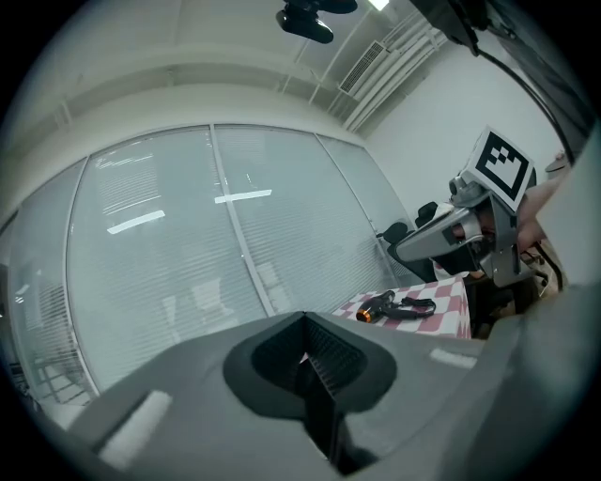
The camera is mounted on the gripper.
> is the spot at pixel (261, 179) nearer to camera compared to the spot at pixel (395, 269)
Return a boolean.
True
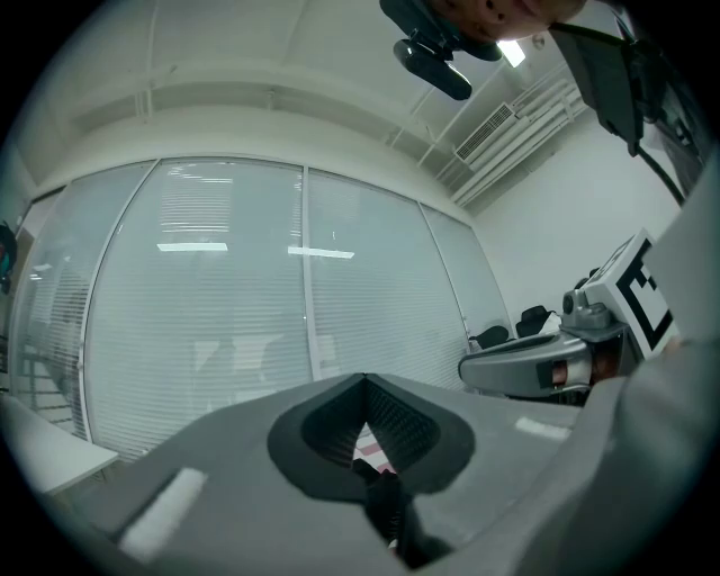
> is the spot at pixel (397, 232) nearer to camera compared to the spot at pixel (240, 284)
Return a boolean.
False
